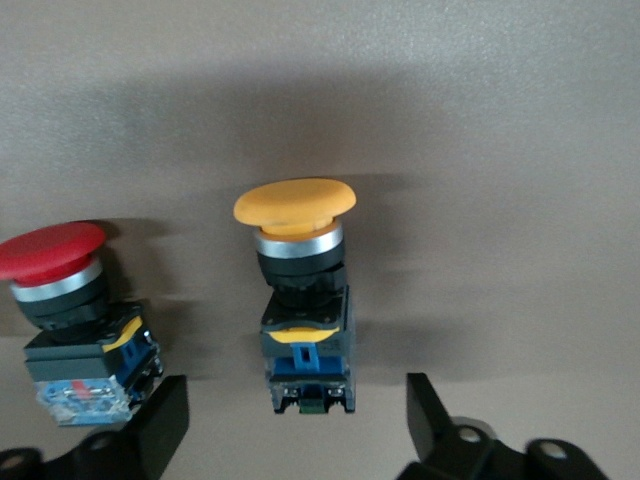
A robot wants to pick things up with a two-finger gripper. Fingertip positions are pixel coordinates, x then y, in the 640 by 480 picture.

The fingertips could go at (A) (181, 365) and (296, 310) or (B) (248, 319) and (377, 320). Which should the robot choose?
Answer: B

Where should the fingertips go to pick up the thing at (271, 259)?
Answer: [[245, 290], [378, 290]]

